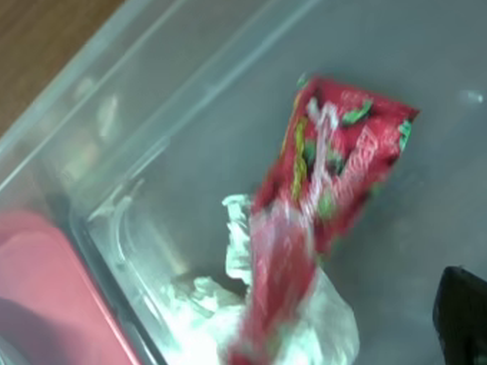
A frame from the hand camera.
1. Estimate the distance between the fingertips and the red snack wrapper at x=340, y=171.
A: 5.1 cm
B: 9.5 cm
B: 9.5 cm
